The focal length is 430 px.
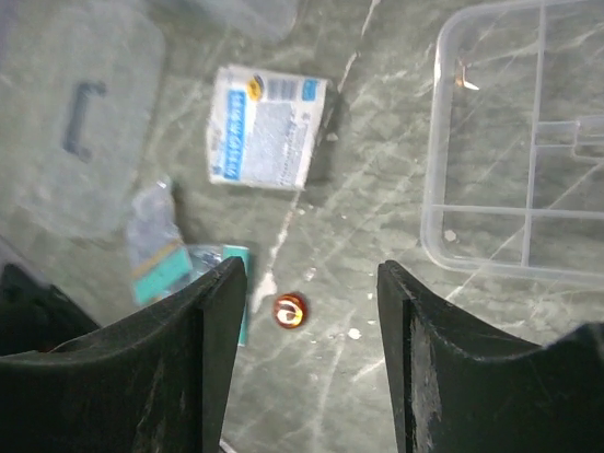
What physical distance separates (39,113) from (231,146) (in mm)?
317

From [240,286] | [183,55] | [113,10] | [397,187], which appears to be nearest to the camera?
[240,286]

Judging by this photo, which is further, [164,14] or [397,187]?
[164,14]

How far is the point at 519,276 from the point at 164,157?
1.036ft

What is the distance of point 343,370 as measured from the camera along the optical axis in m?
0.303

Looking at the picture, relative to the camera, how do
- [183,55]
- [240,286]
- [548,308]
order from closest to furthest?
[240,286], [548,308], [183,55]

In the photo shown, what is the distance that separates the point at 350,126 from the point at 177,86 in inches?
7.33

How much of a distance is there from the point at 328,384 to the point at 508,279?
0.144m

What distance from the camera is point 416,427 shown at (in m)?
0.082

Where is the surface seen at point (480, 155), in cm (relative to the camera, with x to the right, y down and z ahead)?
(11.2, -4.4, 26.1)

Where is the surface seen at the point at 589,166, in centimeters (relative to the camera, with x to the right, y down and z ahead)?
(16.2, -3.4, 23.0)

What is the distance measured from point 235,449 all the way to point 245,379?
5.7cm

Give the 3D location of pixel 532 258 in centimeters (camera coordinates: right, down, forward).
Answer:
(13.5, 1.9, 24.3)

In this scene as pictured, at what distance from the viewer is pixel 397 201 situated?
0.288 meters

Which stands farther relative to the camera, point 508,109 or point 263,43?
point 263,43

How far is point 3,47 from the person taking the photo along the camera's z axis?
57.3cm

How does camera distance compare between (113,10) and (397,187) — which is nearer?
(397,187)

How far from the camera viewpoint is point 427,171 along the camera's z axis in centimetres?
27.3

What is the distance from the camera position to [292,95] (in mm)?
314

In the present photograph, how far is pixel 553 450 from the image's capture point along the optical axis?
0.039 meters

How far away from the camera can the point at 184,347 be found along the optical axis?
0.085m

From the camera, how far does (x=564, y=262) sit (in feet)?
0.770
